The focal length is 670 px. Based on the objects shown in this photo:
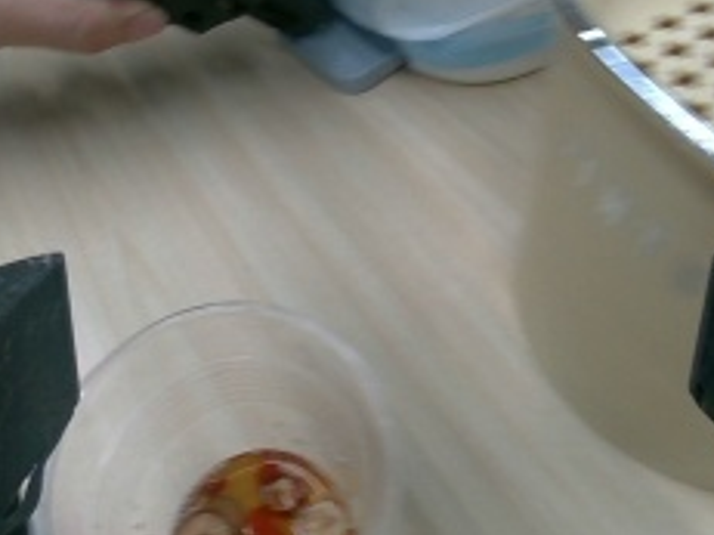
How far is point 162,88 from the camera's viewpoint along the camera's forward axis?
0.32 metres

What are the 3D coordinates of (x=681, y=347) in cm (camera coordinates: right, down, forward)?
(8.1, 2.0, 17.3)

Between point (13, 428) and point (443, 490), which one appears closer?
point (13, 428)

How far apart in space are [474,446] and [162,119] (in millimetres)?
202

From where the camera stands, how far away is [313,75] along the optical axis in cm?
32.6

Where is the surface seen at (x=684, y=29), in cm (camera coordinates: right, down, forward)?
(8.8, -6.4, 18.2)

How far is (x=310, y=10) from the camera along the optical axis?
303mm

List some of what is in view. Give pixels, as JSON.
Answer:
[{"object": "cup", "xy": [224, 465]}]

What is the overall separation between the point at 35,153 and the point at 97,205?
0.05 meters

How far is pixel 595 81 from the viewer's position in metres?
0.15

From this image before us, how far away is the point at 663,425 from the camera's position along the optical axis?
20.2cm

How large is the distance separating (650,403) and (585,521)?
0.04m

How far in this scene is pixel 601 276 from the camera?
18.4 centimetres

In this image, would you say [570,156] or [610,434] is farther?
[610,434]

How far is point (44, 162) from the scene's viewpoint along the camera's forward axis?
0.30 metres

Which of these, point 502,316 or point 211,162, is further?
point 211,162

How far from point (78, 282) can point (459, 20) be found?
186 millimetres

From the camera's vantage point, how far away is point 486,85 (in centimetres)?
32.0
